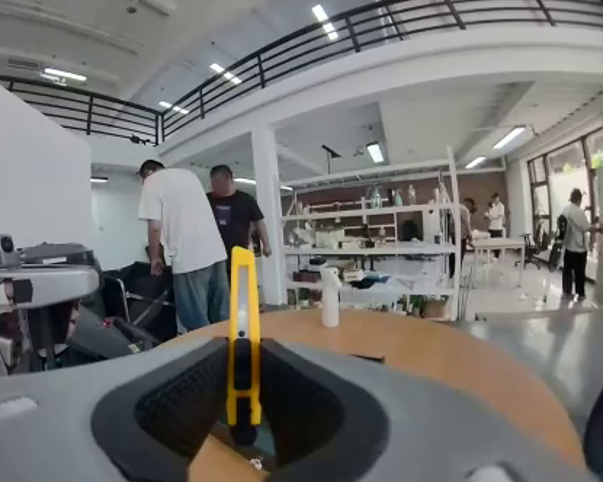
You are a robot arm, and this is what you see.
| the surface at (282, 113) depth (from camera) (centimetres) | 238 |
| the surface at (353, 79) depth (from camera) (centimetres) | 203 |
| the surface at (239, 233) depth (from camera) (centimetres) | 194 |
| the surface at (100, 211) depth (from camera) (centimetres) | 313 |
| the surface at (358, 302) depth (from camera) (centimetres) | 268 |
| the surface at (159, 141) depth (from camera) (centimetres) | 345 |
